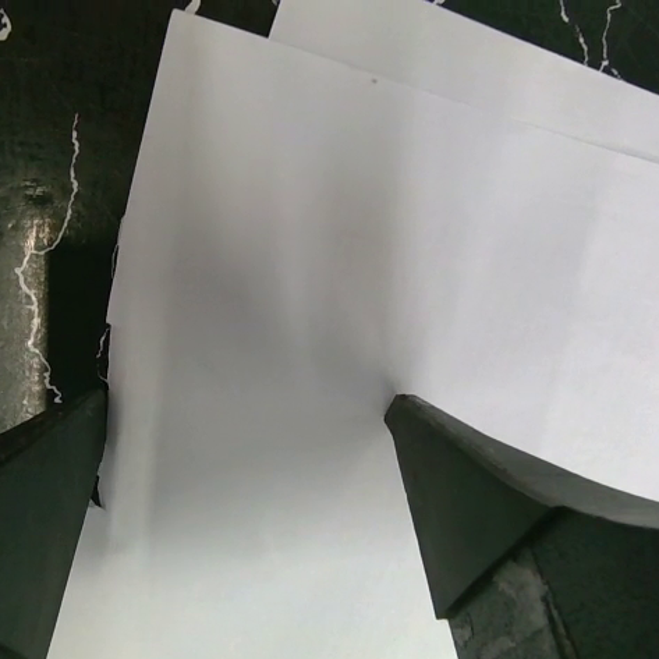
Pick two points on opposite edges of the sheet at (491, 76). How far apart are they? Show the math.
Real size: about 1.9 cm
Edges: (481, 107), (505, 35)
Apparent size = sqrt((505 - 481)^2 + (107 - 35)^2) = 76 px
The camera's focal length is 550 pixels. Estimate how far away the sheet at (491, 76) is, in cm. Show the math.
Depth = focal length * real size / apparent size = 550 * 1.9 / 76 = 13.8 cm
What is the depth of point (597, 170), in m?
0.152
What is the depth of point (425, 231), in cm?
14.9
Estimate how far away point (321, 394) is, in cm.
15.6
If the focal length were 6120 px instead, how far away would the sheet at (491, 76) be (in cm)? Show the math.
Depth = focal length * real size / apparent size = 6120 * 1.9 / 76 = 153.0 cm
